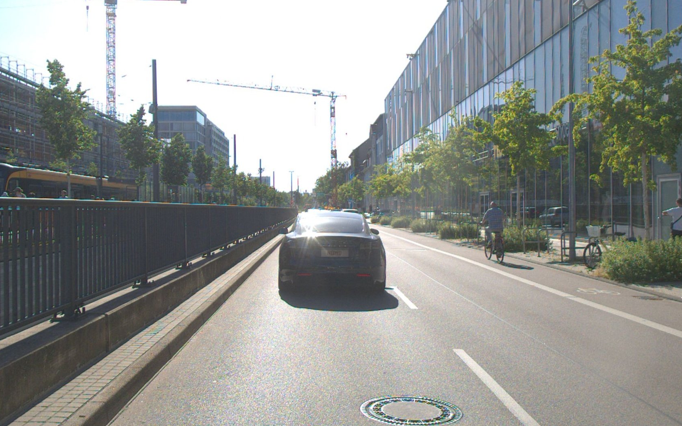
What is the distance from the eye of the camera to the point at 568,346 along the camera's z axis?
726 cm

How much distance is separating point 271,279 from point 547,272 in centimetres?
699

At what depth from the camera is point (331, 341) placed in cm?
719

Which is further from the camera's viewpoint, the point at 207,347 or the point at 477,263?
the point at 477,263

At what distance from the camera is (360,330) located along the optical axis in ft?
26.5

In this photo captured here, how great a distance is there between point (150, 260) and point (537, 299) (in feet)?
21.4

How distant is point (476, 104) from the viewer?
147 ft

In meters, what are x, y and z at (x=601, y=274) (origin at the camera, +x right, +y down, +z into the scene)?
(6.18, 1.39, 15.59)

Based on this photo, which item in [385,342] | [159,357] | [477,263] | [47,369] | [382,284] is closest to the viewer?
[47,369]

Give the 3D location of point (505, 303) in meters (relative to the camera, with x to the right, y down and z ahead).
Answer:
(2.71, 1.41, 10.77)

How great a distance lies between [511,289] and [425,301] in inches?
111

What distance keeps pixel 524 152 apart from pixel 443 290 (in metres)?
12.9

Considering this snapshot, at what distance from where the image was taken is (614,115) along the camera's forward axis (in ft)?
48.7

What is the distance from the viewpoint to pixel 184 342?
708 centimetres

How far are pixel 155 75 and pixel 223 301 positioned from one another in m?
31.8

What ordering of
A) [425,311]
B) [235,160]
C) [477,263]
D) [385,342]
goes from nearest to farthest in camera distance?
[385,342], [425,311], [477,263], [235,160]

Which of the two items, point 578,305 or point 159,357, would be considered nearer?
point 159,357

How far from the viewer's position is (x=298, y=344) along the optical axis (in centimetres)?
728

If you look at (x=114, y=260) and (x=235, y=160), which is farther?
(x=235, y=160)

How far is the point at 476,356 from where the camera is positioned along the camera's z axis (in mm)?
6716

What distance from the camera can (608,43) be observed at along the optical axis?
15129mm

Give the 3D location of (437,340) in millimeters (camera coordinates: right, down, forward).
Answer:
(1094, 1388, 7485)

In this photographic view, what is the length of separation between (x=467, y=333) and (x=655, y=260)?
8.36 m
